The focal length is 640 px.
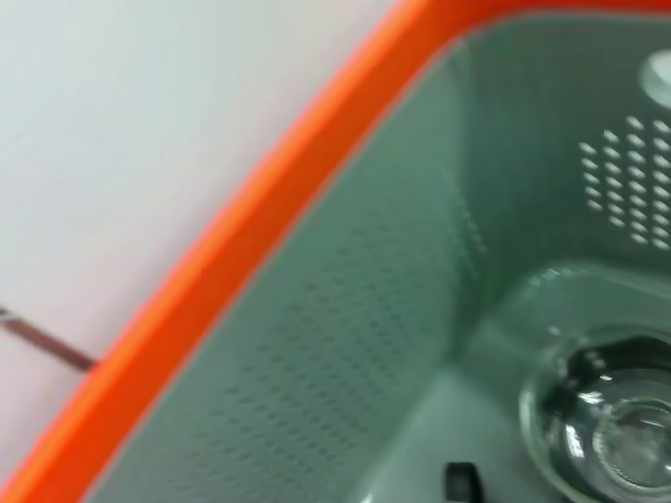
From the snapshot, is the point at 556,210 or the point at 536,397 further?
the point at 556,210

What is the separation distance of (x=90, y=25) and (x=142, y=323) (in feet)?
0.30

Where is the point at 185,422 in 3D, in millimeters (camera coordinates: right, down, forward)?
(-52, 61, 233)

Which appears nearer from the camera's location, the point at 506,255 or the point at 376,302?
the point at 376,302

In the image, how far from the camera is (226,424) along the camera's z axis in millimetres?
250

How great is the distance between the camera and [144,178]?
0.21 m

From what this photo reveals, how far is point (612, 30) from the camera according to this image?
224mm

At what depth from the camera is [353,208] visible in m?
0.25

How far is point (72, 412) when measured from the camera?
0.658ft

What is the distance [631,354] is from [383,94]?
142 millimetres

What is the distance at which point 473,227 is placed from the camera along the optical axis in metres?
0.31

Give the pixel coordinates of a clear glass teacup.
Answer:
(604, 418)

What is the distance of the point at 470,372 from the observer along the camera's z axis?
1.158 feet

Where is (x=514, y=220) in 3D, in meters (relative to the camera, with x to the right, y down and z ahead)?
(0.094, -0.018, 0.324)

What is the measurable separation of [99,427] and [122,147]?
9.0 cm

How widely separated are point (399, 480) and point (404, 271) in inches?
4.80

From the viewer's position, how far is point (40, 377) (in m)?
0.22

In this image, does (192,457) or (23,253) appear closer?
(23,253)
